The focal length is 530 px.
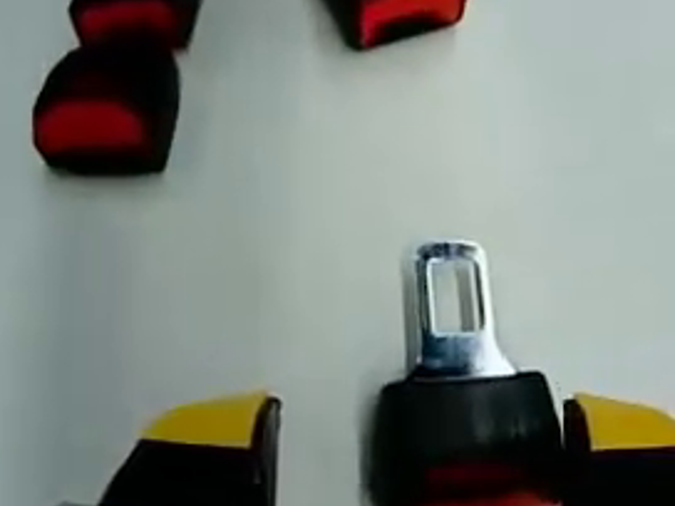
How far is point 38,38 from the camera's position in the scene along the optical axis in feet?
0.698

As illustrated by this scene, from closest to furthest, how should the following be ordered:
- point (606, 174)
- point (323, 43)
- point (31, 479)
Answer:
point (31, 479) → point (606, 174) → point (323, 43)

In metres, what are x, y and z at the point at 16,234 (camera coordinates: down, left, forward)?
(-0.001, 0.128, 0.182)

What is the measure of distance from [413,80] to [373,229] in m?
0.064

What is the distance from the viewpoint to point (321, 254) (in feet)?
0.579

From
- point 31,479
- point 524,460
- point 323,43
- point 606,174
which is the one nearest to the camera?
point 524,460

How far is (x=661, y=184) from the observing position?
17.8cm

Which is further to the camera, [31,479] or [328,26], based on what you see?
[328,26]

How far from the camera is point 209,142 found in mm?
191

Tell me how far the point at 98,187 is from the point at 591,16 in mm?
228

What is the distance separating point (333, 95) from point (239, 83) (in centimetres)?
3.9

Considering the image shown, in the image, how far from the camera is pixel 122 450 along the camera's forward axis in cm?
15.8

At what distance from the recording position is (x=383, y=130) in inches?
7.48

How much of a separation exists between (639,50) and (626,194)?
0.257 feet

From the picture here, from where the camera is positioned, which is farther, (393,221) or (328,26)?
(328,26)

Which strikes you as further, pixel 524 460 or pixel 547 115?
pixel 547 115

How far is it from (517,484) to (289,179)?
124mm

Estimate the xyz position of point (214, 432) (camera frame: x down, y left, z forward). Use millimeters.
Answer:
(35, 23, 94)

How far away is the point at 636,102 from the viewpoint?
0.624 feet

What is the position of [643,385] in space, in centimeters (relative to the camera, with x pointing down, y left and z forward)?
(5.1, -10.2, 15.6)

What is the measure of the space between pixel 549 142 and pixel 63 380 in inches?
7.86

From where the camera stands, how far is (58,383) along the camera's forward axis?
6.47 inches

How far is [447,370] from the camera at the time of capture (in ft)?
0.480
